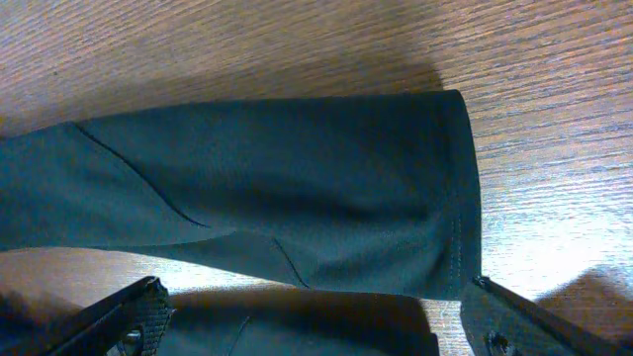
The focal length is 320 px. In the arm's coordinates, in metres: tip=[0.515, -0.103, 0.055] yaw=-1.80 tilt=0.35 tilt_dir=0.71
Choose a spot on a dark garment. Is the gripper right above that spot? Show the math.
Dark garment: pixel (311, 193)
Spot straight below the gripper: (345, 233)
Gap right in the picture ≈ -0.017 m
Gap up in the picture ≈ 0.016 m
Picture right, in the arm's axes = (cos(yaw), sin(yaw)) = (cos(-1.80), sin(-1.80)) = (-0.227, -0.974)
Picture up, in the arm's axes = (-sin(yaw), cos(yaw)) = (0.974, -0.227)
Move = gap right × picture right + gap up × picture up = -0.017 × (-0.227, -0.974) + 0.016 × (0.974, -0.227) = (0.019, 0.013) m
New position = tip + move = (0.515, -0.103) + (0.019, 0.013) = (0.534, -0.090) m
Length of the move = √(0.019² + 0.013²) = 0.023 m
Lined up (within 0.02 m)? 0.023 ≥ 0.02, so no
